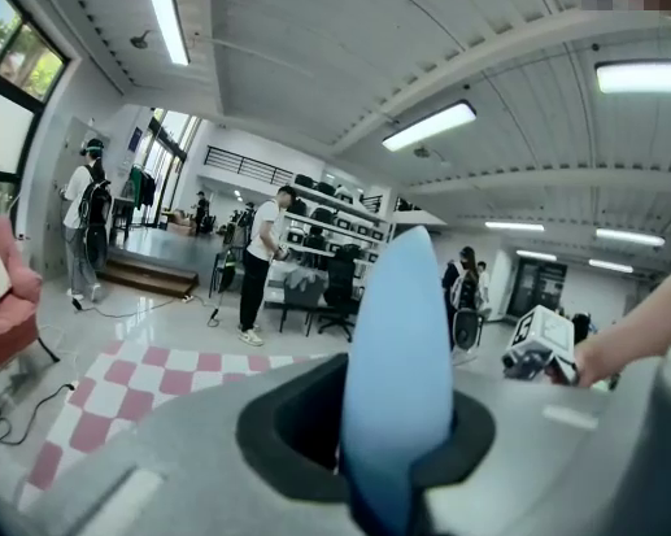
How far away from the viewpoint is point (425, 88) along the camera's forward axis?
4.243 feet

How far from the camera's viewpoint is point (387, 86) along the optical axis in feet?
5.240

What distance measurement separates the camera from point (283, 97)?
217.6 centimetres

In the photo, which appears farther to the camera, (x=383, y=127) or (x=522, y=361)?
(x=383, y=127)

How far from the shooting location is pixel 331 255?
296.9cm

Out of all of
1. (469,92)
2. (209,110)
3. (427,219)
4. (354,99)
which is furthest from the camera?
(427,219)

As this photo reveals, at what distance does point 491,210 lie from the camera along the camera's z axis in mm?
3532

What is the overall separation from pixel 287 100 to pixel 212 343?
316.0 centimetres

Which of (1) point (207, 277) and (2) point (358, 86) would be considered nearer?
(2) point (358, 86)

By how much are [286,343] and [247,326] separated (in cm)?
46.0

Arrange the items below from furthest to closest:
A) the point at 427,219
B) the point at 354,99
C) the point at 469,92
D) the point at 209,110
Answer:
the point at 427,219, the point at 209,110, the point at 354,99, the point at 469,92

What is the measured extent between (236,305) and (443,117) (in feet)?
10.919

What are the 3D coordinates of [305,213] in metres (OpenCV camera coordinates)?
(-0.456, -0.819, 2.883)

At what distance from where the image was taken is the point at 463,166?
2611 millimetres

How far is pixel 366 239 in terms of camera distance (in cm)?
335.1

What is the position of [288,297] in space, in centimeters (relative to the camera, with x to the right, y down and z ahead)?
(-51.3, 32.9, 213.2)

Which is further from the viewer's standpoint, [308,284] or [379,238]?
[379,238]

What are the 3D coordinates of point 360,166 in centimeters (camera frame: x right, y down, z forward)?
(47.9, -206.7, 368.1)

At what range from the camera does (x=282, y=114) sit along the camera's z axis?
2.587 meters

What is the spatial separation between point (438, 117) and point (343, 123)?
1.587 meters

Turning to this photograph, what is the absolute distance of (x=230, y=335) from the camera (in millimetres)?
1924

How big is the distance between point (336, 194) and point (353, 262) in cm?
122.6

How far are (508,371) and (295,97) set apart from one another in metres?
3.243
